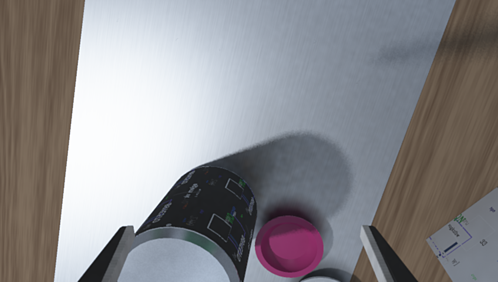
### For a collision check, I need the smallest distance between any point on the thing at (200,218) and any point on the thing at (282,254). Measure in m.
0.004

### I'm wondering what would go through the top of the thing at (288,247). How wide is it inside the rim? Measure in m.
0.045

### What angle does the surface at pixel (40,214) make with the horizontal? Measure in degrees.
0

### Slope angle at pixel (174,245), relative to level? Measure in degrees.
0

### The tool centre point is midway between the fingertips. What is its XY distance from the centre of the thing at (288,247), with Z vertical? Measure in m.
0.097

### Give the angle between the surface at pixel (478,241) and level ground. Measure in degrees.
90

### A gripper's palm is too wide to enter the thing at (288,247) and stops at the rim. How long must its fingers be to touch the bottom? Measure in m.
0.009

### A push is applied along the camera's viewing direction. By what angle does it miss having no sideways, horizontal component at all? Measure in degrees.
17

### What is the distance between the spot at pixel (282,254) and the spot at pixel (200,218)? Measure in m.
0.124

